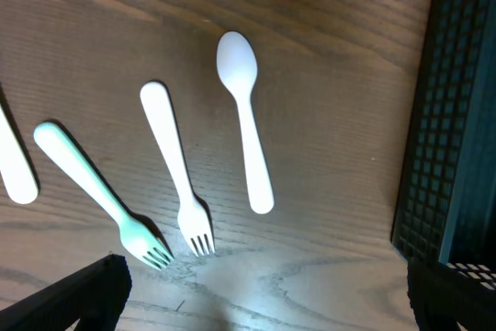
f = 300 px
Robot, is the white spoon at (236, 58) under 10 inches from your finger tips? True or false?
True.
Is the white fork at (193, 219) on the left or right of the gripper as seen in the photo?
Hmm, left.
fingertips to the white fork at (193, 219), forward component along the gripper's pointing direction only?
The white fork at (193, 219) is 5.9 inches ahead.
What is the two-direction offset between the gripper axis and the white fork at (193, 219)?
Go 2.5 inches left and 3.5 inches down.
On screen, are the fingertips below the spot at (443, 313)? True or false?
False.
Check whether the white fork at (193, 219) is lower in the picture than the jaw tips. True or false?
False.
